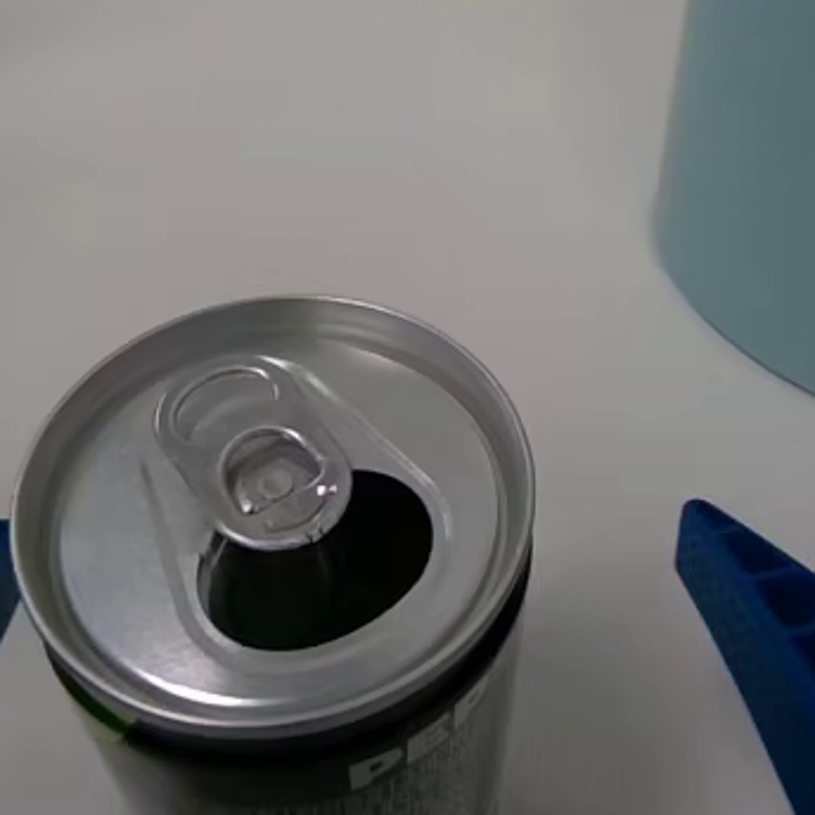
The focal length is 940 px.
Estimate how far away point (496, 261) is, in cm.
28.0
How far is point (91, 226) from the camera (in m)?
0.30
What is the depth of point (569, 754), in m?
0.17
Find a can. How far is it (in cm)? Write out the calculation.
Position in the image: (283, 624)
Edges: (33, 620), (509, 685)
Size in pixels = √((509 - 33)² + (685 - 620)²) = 480 px
Actual size ≈ 4.8 cm
Depth = focal length × actual size / size in pixels = 940 × 4.8 / 480 = 9.4 cm
